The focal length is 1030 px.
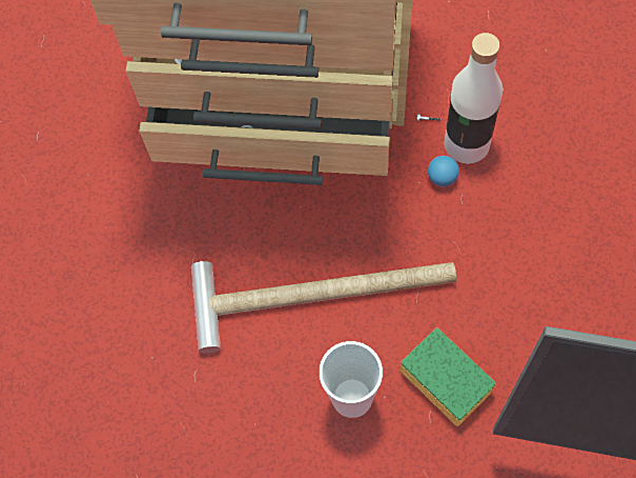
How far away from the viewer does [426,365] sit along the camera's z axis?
47.13 inches

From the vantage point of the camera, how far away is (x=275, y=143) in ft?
3.843

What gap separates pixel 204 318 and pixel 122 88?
0.366 meters

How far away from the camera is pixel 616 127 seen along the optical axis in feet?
4.422

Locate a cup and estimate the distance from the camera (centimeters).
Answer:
(351,377), 122.2 centimeters

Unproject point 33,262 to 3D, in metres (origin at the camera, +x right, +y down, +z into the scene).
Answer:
(-0.363, 0.030, 1.310)

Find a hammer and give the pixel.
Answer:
(298, 294)

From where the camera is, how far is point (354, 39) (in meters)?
1.020

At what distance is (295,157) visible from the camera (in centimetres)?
119.9

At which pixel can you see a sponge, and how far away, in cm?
[447, 376], 119.1 cm

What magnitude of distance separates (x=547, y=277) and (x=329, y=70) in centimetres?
37.5

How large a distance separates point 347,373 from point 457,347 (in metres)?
0.133

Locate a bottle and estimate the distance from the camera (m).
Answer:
(474, 103), 1.204 m

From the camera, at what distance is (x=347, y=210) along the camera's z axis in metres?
1.319

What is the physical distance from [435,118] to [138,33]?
0.464 meters

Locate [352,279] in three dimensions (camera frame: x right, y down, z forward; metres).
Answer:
(0.042, 0.050, 1.256)

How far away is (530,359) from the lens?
86.5 cm

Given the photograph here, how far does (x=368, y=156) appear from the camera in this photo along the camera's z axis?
117.9 centimetres
